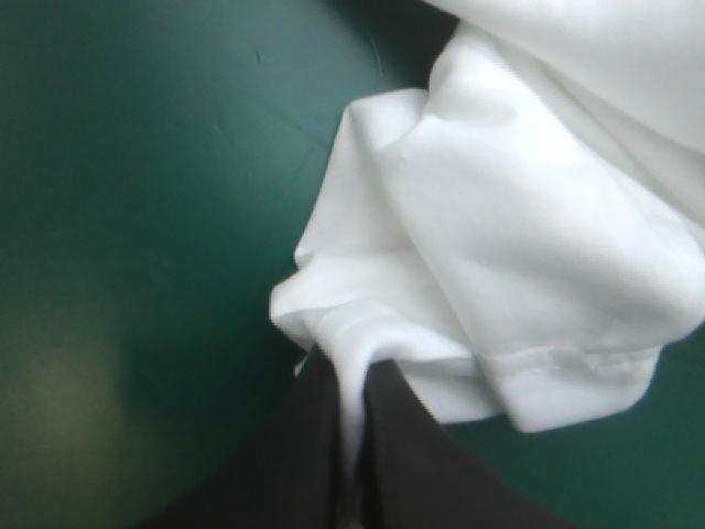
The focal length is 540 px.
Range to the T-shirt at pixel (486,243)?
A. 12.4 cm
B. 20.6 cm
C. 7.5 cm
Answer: A. 12.4 cm
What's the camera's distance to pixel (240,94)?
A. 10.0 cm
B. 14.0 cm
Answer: B. 14.0 cm
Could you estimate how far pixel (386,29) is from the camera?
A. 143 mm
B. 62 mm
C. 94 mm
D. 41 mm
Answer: A. 143 mm
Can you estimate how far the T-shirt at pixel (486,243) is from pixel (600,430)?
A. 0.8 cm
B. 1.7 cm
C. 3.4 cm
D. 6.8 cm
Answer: D. 6.8 cm
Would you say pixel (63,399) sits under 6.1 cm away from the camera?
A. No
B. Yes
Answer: A. No
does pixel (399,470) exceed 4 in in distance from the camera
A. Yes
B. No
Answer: B. No
